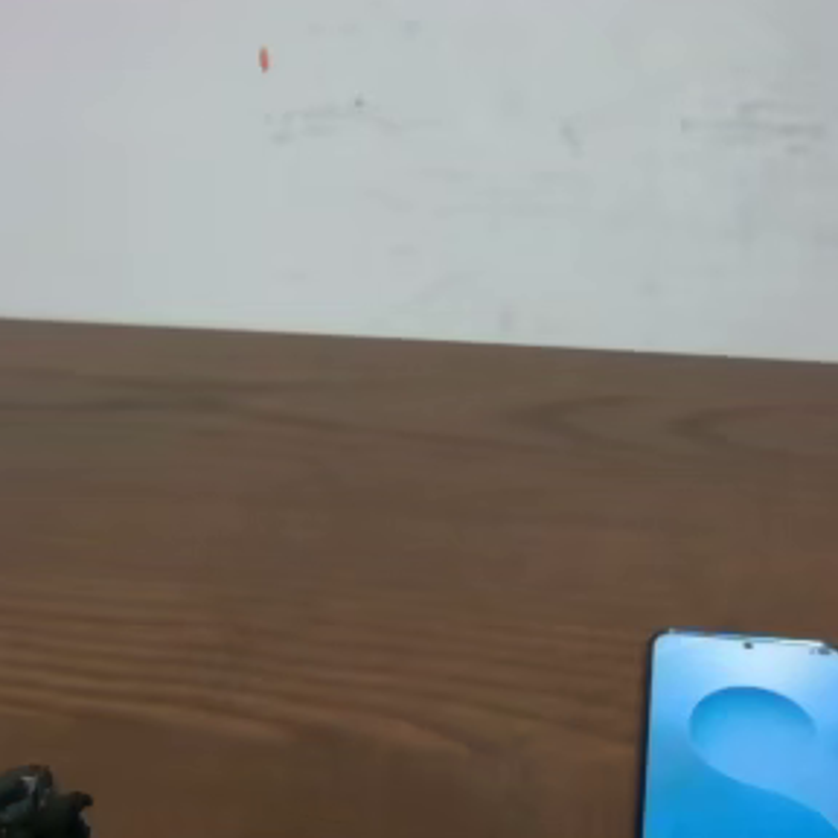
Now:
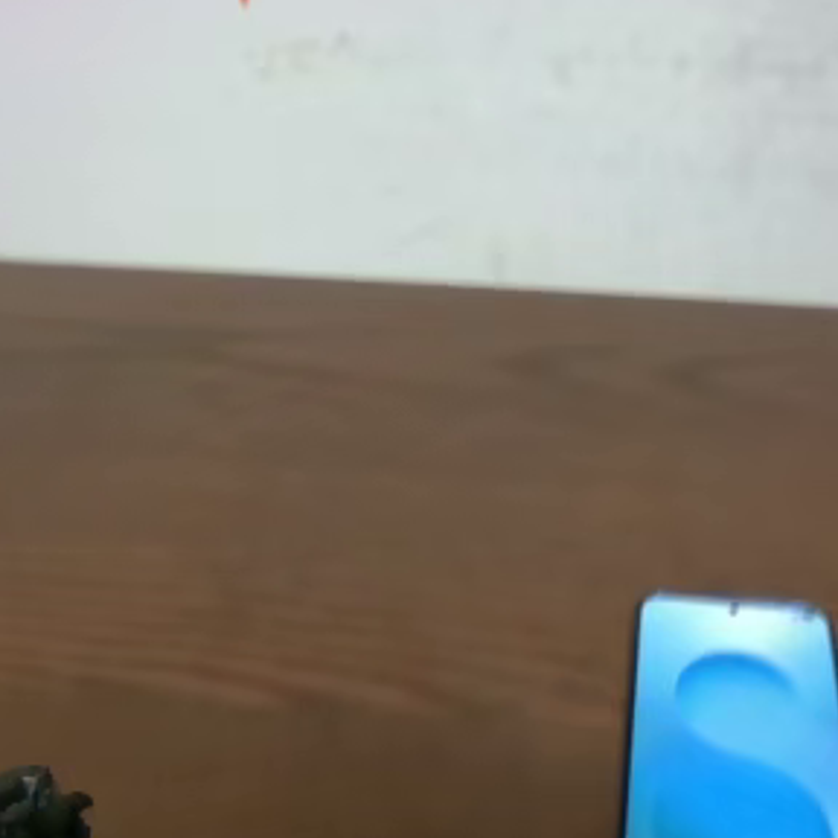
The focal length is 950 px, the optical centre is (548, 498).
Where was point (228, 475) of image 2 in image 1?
[236, 517]
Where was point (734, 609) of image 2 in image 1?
[749, 643]
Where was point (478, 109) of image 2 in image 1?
[489, 170]
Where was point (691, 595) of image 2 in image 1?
[703, 631]
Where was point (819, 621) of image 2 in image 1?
[836, 656]
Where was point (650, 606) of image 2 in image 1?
[662, 642]
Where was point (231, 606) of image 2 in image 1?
[236, 641]
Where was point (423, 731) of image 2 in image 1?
[431, 765]
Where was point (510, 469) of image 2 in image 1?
[520, 513]
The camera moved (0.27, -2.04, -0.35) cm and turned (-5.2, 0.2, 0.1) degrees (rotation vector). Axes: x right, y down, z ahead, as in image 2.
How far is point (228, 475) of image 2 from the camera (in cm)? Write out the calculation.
Same point in image 1: (236, 517)
Lens distortion: small
Corrected for the turn = (236, 517) rotated by (5.2, -0.2, -0.1) degrees = (232, 431)
Disparity in y = 431 − 475 = -44 px
Pixels from centre = 431 − 498 = -67 px
Depth = (focal length × move down − pixels from centre × move ahead) ÷ disparity = (950 × (-2.04) − (-67) × (-0.35)) ÷ (-44) = (-1938 − 23.45) ÷ (-44) = -1961.45 ÷ (-44) = 44.6 cm
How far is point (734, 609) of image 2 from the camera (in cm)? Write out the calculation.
Same point in image 1: (749, 643)
Lens distortion: small
Corrected for the turn = (749, 643) rotated by (5.2, -0.2, -0.1) degrees = (744, 555)
Disparity in y = 555 − 609 = -54 px
Pixels from centre = 555 − 498 = 57 px
Depth = (focal length × move down − pixels from centre × move ahead) ÷ disparity = (950 × (-2.04) − 57 × (-0.35)) ÷ (-54) = (-1938 − (-19.95)) ÷ (-54) = -1918.05 ÷ (-54) = 35.5 cm
